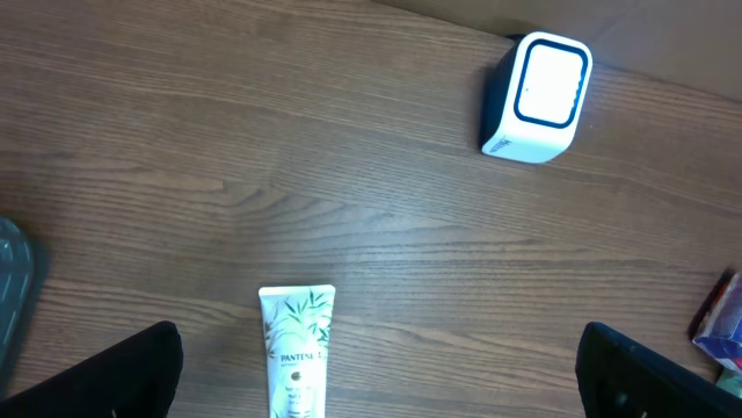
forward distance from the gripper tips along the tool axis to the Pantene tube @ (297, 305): 231 mm.
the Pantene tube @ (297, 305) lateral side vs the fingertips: Left.
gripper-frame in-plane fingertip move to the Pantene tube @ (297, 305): 78 mm left / 184 mm down.
